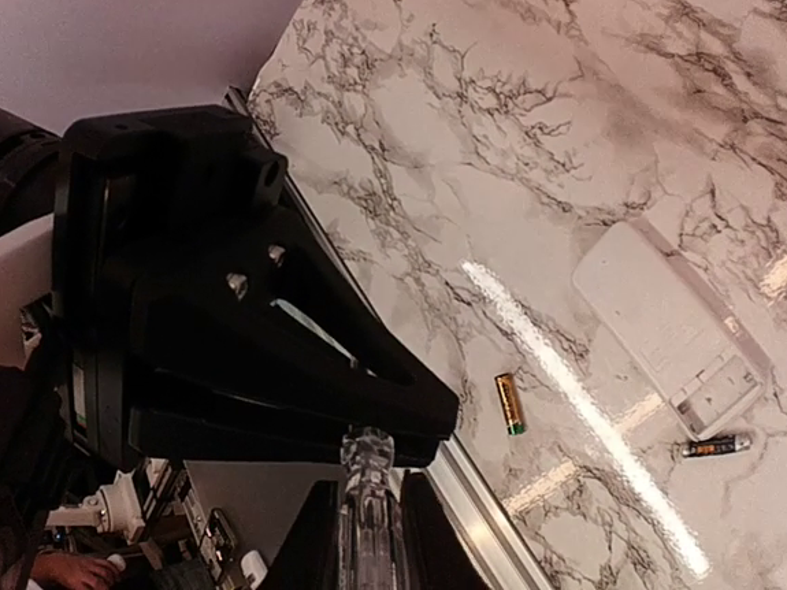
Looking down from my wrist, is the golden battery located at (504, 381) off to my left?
Nope
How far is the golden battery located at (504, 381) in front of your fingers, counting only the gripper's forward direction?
17.5 cm
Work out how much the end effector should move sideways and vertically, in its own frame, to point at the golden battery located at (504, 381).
Right: 9.8 cm, down: 12.5 cm
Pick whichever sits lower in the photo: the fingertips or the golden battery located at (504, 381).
The fingertips
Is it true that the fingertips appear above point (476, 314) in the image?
Nope
